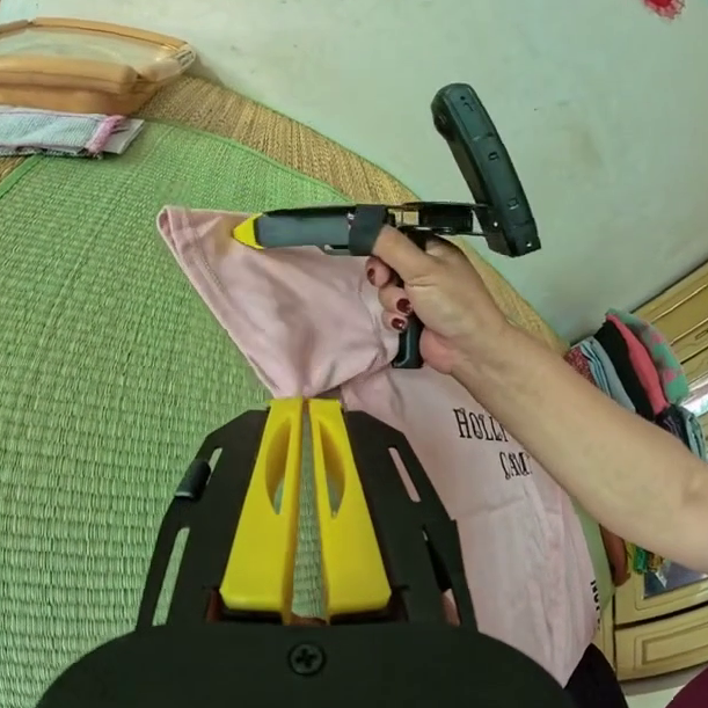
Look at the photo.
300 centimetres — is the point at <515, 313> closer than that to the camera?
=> Yes
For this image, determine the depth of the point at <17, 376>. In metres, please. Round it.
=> 0.14 metres
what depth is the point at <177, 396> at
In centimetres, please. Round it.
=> 21 centimetres
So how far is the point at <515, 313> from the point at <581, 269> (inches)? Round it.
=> 26 inches
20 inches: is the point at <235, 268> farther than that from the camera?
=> No
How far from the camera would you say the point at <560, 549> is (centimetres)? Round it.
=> 48 centimetres
